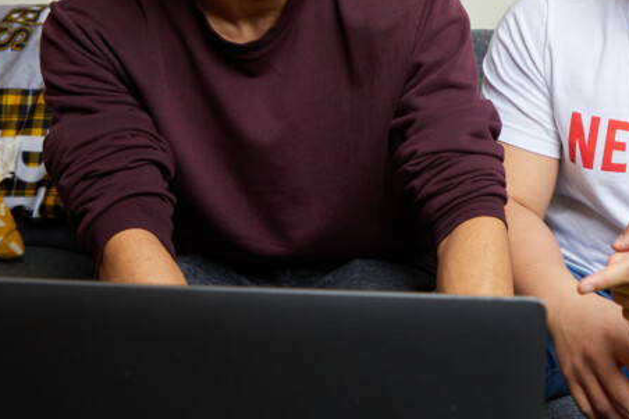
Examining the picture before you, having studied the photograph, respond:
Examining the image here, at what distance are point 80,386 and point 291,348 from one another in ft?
0.43

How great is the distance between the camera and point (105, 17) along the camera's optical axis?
4.39ft

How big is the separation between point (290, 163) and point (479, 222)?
298 millimetres

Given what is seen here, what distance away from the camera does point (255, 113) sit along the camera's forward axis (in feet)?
4.34

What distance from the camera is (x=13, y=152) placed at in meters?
1.94

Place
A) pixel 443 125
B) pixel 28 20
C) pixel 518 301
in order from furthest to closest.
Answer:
pixel 28 20, pixel 443 125, pixel 518 301

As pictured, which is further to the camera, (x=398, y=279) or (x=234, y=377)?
(x=398, y=279)

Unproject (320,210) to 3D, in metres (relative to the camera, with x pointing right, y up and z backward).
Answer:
(0.01, 0.00, -1.36)

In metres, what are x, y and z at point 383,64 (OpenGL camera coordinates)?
(0.09, 0.19, -1.31)

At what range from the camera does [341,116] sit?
1332mm

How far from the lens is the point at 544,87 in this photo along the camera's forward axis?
1381 millimetres

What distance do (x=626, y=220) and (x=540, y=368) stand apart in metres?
0.81

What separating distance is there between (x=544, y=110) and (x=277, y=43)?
0.39m

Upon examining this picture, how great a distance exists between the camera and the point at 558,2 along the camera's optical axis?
1400mm

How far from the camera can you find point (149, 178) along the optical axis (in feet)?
4.17

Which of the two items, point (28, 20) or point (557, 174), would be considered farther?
point (28, 20)

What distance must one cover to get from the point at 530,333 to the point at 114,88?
0.89m

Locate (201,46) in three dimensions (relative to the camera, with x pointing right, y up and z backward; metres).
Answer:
(-0.15, 0.21, -1.33)

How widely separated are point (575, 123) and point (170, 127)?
546 mm

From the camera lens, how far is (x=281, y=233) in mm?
1377

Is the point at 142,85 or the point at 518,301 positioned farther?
the point at 142,85

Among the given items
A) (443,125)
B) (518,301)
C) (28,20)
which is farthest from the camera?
(28,20)

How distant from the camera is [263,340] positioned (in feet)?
1.94
